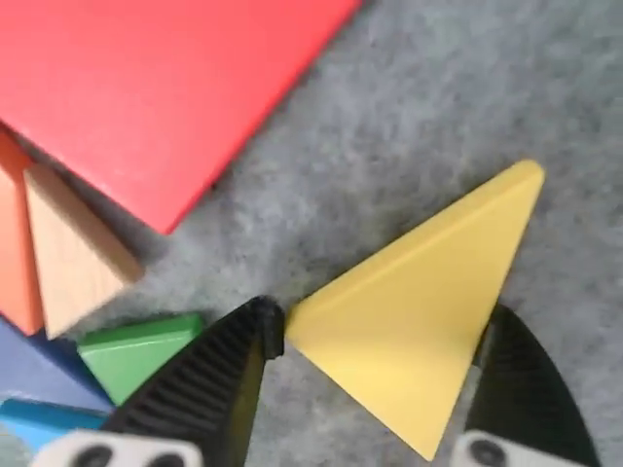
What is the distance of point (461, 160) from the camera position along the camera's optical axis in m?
0.096

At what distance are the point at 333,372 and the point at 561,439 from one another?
0.055 meters

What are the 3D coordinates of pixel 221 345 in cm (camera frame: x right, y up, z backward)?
(-1.9, -2.6, -9.9)

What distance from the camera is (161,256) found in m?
0.115

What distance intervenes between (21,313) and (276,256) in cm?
7.0

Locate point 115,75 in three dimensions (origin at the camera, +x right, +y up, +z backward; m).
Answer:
(-0.035, 0.028, -0.083)

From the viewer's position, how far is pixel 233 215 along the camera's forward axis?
10.7 cm

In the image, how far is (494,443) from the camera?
0.238 feet

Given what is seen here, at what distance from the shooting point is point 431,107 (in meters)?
0.091

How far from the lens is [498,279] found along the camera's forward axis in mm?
100

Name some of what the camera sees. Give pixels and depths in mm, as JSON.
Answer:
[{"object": "red triangle", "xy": [166, 88], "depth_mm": 83}, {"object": "yellow triangle", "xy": [419, 302], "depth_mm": 104}]

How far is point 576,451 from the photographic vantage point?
0.073 metres

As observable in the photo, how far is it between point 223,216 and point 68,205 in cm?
3.5

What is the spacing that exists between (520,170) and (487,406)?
47 millimetres

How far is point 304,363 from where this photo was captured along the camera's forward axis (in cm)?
13.0

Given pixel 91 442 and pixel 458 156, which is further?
pixel 458 156

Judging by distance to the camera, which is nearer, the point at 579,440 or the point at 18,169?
the point at 579,440
